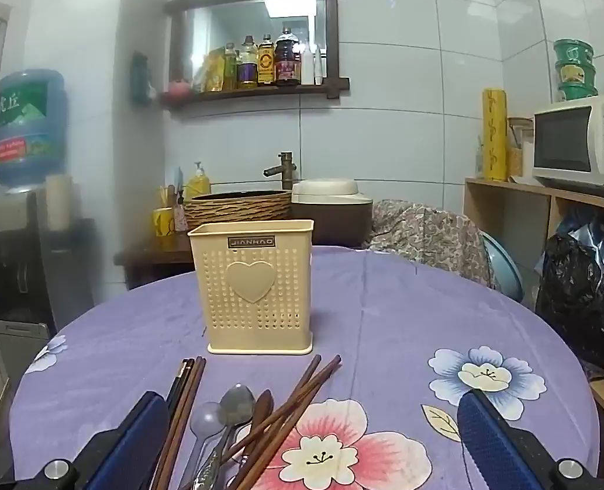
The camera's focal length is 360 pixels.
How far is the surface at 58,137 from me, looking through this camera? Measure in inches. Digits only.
39.3
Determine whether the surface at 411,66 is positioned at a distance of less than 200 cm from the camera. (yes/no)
Yes.
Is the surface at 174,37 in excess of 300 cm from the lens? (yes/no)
No.
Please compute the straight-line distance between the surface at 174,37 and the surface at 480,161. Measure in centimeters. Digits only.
144.1
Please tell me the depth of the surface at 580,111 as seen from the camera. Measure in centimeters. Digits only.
72.0
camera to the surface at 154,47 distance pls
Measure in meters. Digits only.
1.273
